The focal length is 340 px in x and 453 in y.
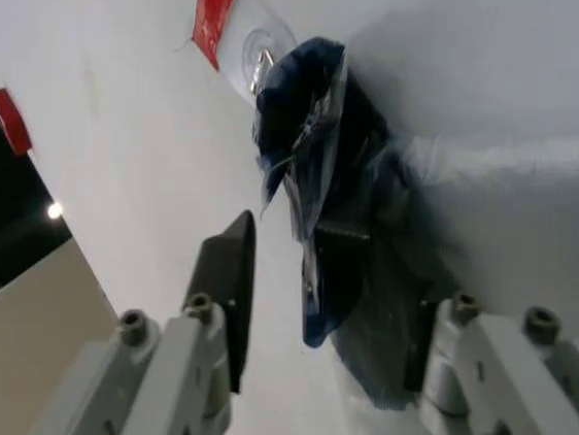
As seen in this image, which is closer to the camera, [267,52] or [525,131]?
[525,131]

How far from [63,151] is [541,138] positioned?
67.3 cm

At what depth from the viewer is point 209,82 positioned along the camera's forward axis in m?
0.213

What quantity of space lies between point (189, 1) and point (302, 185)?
0.133 m

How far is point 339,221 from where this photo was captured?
4.96 inches

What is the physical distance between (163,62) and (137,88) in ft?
0.192

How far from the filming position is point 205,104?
225mm

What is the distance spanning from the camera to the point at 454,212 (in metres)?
0.117

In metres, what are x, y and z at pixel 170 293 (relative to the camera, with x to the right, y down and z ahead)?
(-0.157, 0.075, 0.430)

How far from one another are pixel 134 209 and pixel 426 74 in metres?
0.378

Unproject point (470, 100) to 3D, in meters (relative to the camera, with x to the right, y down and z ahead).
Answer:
(0.061, -0.029, 0.116)

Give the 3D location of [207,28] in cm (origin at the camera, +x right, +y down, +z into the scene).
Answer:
(-4.8, -8.3, 19.5)

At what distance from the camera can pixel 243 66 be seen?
0.185 metres

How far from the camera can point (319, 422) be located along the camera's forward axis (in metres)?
0.270

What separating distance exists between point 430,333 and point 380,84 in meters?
0.075

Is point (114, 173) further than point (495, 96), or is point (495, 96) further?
point (114, 173)

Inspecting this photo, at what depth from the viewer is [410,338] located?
99mm

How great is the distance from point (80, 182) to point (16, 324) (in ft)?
6.338

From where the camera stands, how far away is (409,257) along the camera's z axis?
0.108 m

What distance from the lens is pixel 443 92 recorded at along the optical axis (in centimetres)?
12.1

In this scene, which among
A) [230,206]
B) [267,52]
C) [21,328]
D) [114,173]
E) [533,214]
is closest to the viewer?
[533,214]

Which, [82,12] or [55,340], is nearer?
[82,12]

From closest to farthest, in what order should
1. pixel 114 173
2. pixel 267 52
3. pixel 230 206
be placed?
1. pixel 267 52
2. pixel 230 206
3. pixel 114 173
